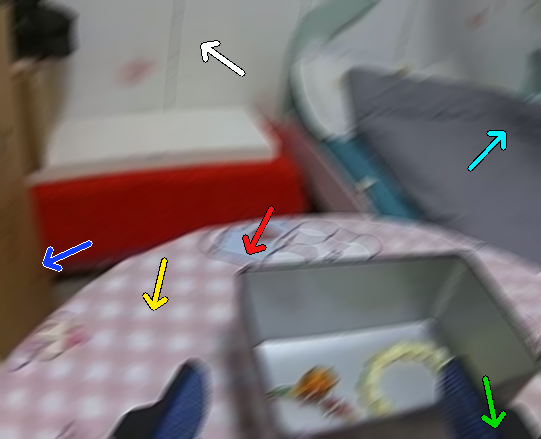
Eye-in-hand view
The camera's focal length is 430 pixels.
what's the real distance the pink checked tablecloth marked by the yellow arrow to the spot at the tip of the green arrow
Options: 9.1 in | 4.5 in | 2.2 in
9.1 in
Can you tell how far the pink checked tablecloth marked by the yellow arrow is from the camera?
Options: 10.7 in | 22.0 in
10.7 in
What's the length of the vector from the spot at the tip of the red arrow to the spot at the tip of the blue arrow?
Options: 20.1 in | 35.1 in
35.1 in
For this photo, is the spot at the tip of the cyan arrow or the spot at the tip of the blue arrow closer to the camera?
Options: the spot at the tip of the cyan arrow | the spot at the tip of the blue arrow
the spot at the tip of the blue arrow
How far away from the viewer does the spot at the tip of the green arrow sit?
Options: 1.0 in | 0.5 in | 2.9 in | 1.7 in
2.9 in
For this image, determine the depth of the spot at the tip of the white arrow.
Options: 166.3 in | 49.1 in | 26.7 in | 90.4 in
49.1 in
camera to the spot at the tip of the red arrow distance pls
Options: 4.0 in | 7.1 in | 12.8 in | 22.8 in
12.8 in
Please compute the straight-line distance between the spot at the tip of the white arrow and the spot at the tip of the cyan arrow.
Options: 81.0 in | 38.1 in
38.1 in
